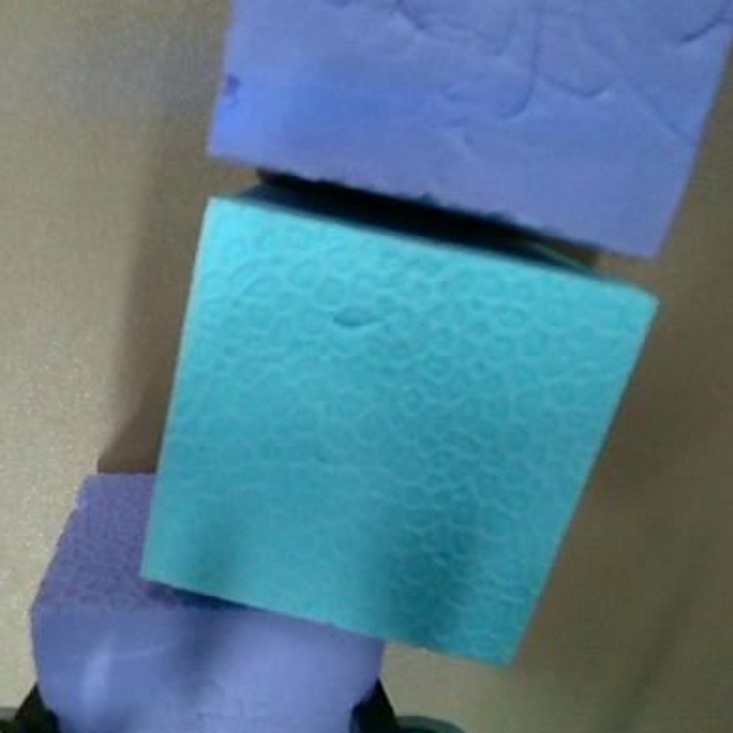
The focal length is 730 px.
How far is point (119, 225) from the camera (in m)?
0.150
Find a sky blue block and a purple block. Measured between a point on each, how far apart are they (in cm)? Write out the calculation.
Sky blue block: pixel (394, 398), depth ~ 10.2 cm
Purple block: pixel (537, 98), depth ~ 8.8 cm
Gap in the image plane ~ 3.9 cm
Depth gap = 10.2 - 8.8 = 1.4 cm
Total distance = sqrt(gap in the image plane**2 + depth gap**2) = sqrt(3.9**2 + 1.4**2) = 4.1 cm
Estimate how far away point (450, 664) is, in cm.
18.4
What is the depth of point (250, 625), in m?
0.123
